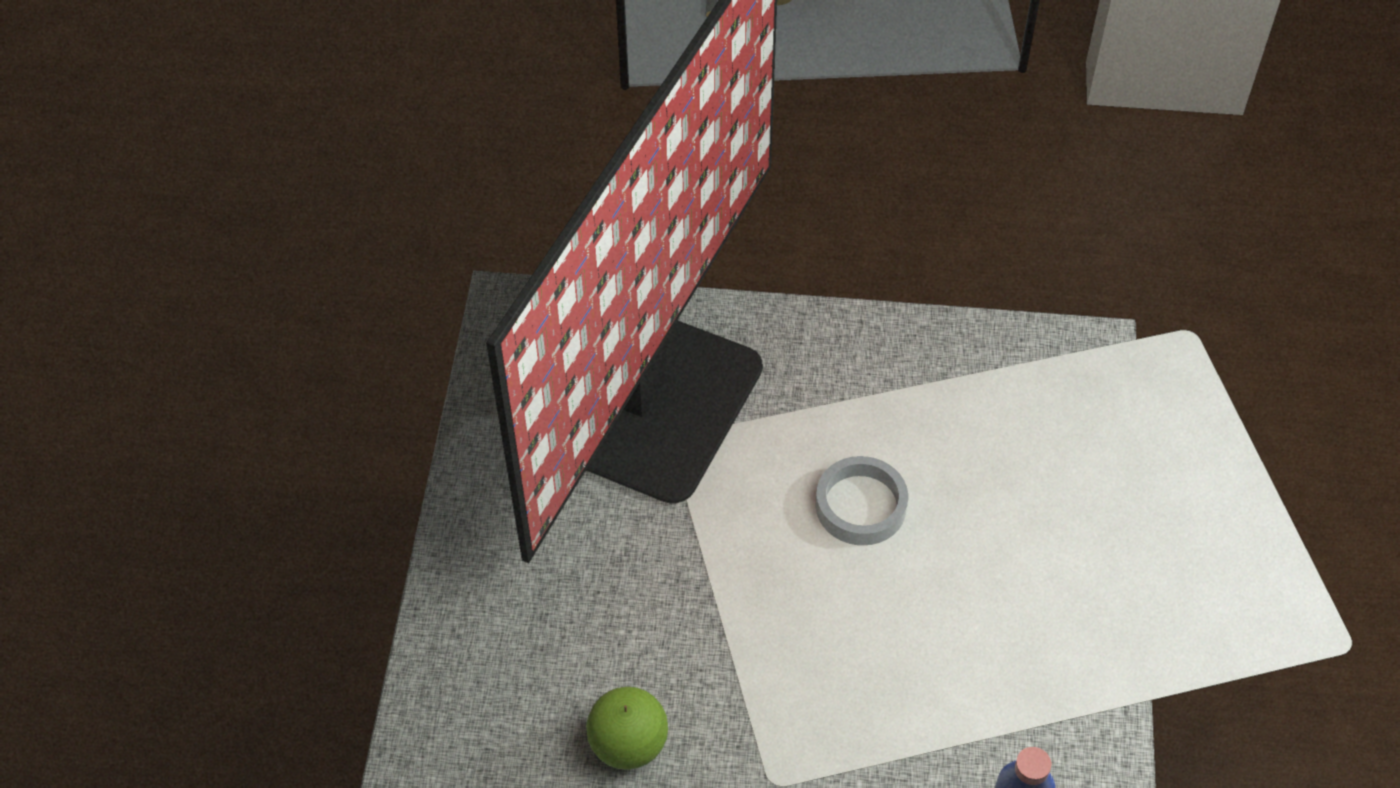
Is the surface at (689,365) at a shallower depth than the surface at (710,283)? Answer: Yes.
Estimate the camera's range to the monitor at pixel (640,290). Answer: 1.84 metres.
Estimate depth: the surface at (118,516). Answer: 2.94 metres.
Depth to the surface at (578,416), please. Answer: 1.80 metres.
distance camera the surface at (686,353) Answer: 2.09 metres.
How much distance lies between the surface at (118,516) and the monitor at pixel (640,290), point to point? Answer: 1.42 metres.
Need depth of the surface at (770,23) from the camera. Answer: 1.92 metres.
